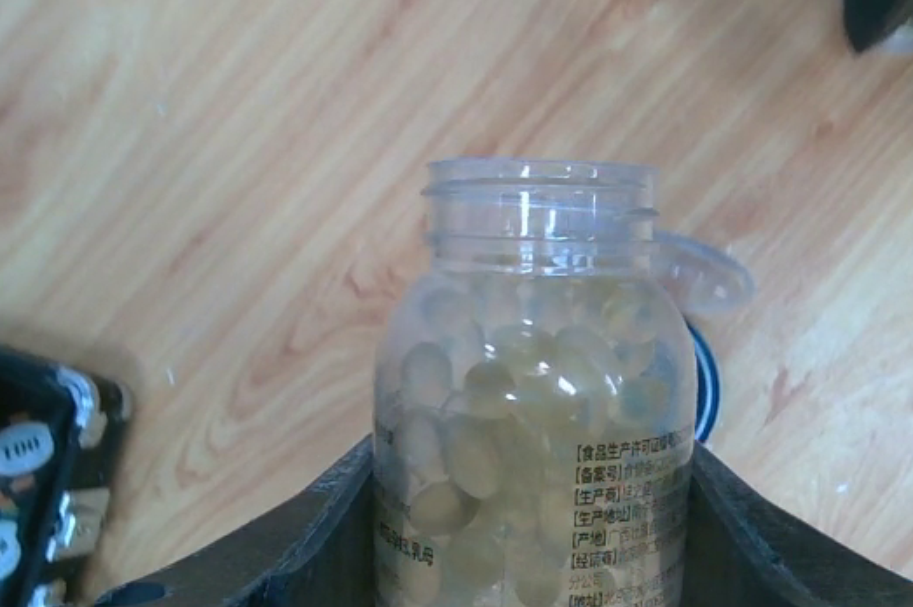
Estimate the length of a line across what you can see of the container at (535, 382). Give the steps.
Physical span ≈ 4.4 cm
Opposite edges: (377, 466), (686, 466)
Span in the image = 686 - 377 = 309 px
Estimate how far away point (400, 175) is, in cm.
33.4
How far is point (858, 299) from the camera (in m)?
0.305
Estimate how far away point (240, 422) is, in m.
0.334
